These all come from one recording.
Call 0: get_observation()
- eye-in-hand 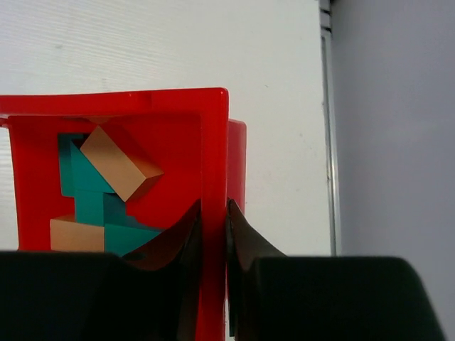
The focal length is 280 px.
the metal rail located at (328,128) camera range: 41 cm
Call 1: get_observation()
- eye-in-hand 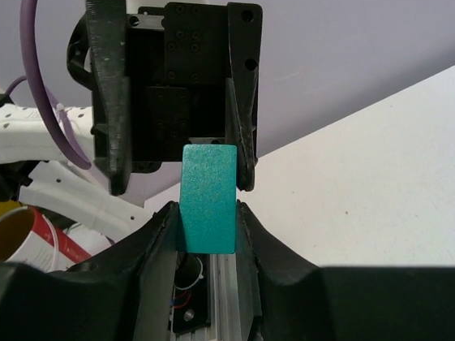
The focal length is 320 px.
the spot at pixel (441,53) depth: 69 cm
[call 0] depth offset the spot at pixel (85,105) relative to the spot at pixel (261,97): -23 cm
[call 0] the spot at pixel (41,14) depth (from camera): 27 cm
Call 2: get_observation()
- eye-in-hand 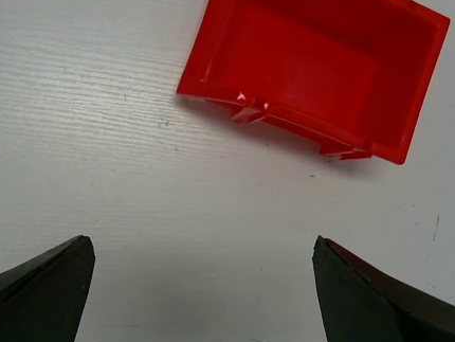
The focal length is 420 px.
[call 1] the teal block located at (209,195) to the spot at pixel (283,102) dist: 63 cm
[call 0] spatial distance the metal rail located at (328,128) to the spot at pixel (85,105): 36 cm
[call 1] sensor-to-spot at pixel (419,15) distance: 64 cm
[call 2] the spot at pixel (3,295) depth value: 9 cm
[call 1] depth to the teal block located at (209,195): 14 cm
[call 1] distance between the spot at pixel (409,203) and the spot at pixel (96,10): 49 cm
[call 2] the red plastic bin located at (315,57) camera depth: 39 cm
